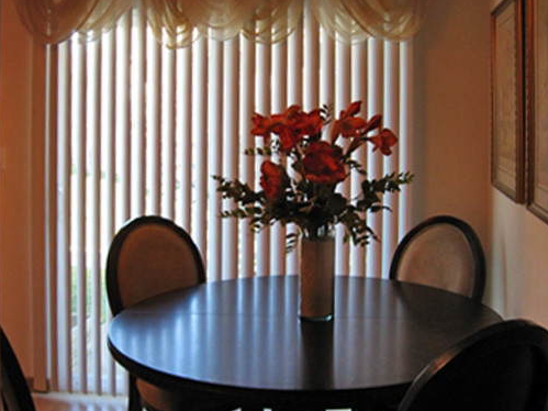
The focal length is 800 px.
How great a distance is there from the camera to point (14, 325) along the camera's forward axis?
399cm

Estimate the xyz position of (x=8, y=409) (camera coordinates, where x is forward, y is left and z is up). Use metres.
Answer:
(1.96, 0.65, -0.50)

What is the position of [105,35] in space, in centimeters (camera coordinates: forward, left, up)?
(381, 79, 80)

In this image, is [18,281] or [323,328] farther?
[18,281]

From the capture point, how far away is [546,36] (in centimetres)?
232

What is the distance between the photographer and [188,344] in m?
2.19

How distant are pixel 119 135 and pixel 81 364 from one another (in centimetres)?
113

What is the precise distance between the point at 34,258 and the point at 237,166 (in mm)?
1096

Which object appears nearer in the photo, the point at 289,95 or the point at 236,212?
the point at 236,212

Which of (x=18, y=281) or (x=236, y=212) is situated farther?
(x=18, y=281)

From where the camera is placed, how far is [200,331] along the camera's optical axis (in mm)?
2333

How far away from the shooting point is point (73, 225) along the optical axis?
3.92 metres

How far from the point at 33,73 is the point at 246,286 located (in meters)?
1.64

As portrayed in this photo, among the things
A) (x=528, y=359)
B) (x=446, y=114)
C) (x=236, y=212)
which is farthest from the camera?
(x=446, y=114)

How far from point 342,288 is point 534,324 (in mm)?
1418

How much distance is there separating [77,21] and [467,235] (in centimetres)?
201

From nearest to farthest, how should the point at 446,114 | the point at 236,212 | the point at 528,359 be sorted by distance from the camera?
the point at 528,359 → the point at 236,212 → the point at 446,114

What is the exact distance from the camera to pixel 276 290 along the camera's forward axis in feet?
9.48

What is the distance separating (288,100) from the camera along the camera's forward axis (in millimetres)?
3744

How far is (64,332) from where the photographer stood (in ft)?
12.9

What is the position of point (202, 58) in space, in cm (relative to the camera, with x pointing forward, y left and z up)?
(377, 33, 69)

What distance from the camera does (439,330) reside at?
229cm

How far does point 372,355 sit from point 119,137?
2177 mm
